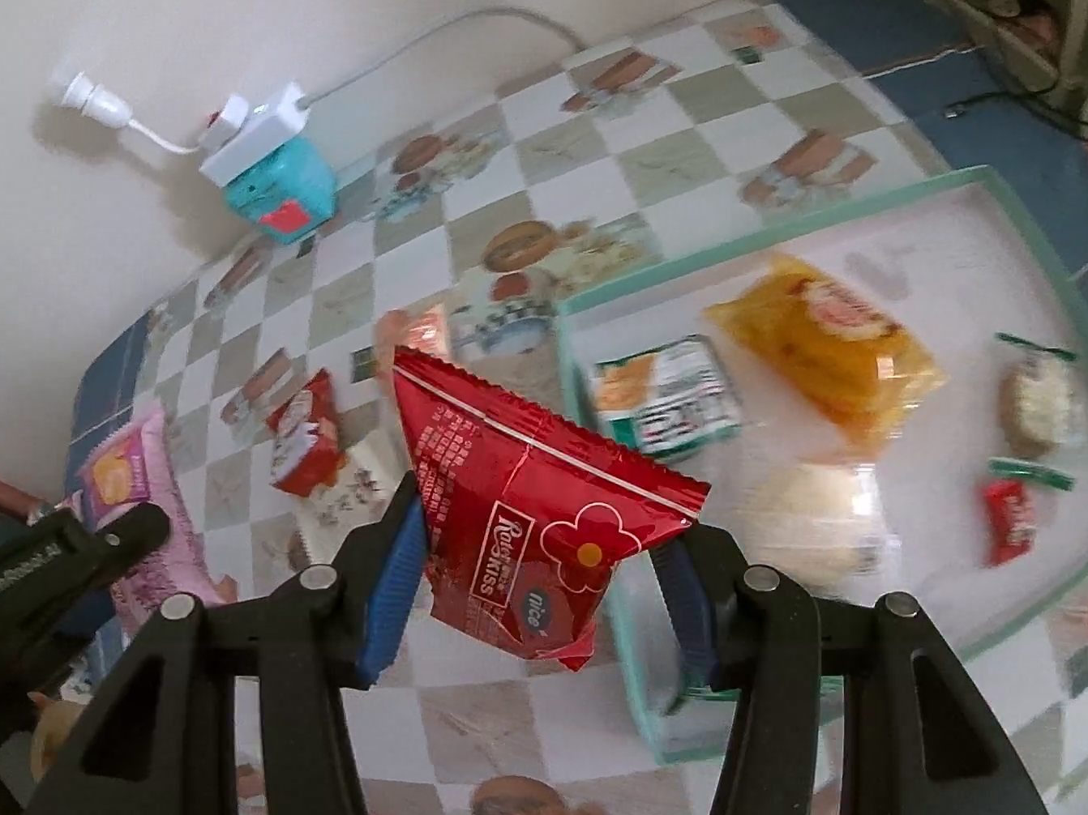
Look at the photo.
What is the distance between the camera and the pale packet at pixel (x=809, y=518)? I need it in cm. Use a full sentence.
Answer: In camera coordinates, the pale packet at pixel (x=809, y=518) has a depth of 15.6 cm.
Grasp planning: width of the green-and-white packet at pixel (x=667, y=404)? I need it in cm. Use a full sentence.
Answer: In reality, the green-and-white packet at pixel (x=667, y=404) is 6.2 cm wide.
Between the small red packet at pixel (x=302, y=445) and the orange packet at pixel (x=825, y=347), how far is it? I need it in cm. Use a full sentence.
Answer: The actual distance between the orange packet at pixel (x=825, y=347) and the small red packet at pixel (x=302, y=445) is close to 27.7 cm.
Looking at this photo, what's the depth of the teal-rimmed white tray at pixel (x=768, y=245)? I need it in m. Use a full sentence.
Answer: Measured from the camera, the teal-rimmed white tray at pixel (x=768, y=245) is 0.239 m away.
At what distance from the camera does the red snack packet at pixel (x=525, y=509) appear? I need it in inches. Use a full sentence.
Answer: The estimated depth of the red snack packet at pixel (x=525, y=509) from the camera is 3.7 in.
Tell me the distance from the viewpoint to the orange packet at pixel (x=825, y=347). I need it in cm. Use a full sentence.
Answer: The camera is separated from the orange packet at pixel (x=825, y=347) by 18.3 cm.
